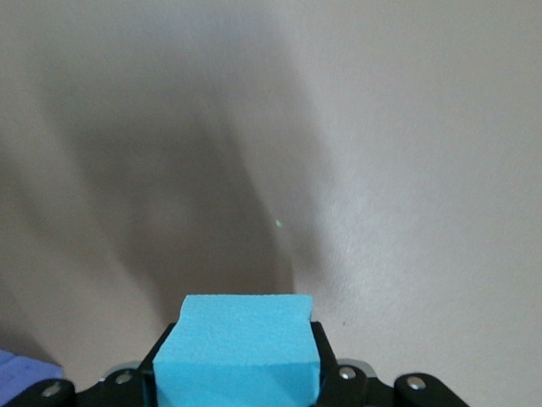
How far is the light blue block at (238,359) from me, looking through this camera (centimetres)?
About 11.9 cm.
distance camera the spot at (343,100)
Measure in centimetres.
About 18.4 cm.
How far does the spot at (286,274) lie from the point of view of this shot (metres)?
About 0.195 m.
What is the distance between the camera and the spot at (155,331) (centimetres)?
About 19.8 cm.
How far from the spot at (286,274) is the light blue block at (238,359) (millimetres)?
About 79 mm.
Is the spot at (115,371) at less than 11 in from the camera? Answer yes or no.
Yes.
